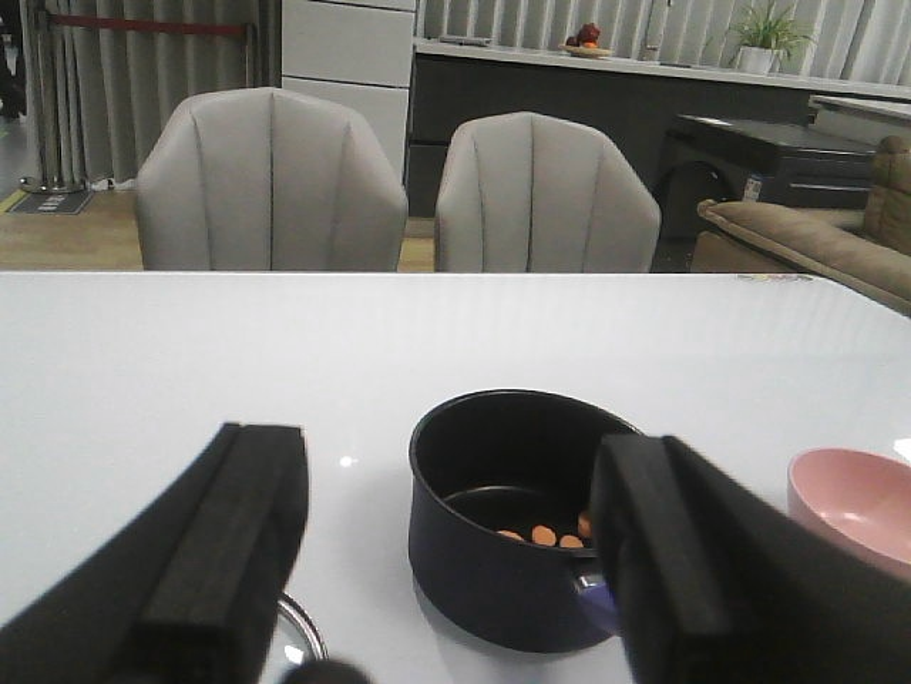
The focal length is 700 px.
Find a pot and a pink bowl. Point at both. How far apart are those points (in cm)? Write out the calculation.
Pot: at (501, 456), depth ≈ 52.7 cm
Pink bowl: at (849, 495), depth ≈ 53.5 cm
Gap across the image ≈ 26.6 cm
Depth gap = 53.5 − 52.7 = 0.8 cm
Straight-line distance = √(gap across the image² + depth gap²) = √(26.6² + 0.8²) = 26.6 cm
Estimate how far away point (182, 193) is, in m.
1.21
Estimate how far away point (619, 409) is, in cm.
68.5
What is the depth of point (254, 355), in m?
0.71
